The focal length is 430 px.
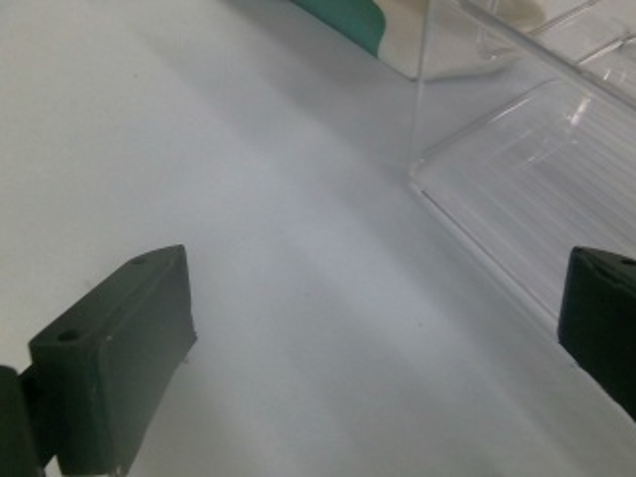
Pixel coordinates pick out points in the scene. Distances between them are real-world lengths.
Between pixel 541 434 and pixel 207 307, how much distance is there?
10.8 cm

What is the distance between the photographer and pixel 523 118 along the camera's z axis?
180mm

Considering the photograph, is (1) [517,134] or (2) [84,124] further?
(2) [84,124]

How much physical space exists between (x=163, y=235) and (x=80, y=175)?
0.054 metres

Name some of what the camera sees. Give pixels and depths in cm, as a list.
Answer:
- tray (611, 179): 16.0 cm

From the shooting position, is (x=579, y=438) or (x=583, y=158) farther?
(x=583, y=158)

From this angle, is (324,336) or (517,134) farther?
(517,134)

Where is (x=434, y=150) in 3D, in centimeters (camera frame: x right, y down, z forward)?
(4.8, -3.6, 17.5)

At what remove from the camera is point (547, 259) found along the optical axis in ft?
0.470

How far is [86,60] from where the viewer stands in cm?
23.0

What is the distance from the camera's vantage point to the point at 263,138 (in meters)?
0.187

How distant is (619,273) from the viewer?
76 mm

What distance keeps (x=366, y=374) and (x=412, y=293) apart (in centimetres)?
3.1

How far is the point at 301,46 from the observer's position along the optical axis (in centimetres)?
22.0

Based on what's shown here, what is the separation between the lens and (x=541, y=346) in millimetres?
128

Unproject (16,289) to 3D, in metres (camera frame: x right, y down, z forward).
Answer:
(-0.108, 0.018, 0.158)

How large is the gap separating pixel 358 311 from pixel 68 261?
108 mm

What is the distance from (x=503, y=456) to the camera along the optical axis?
4.47 inches
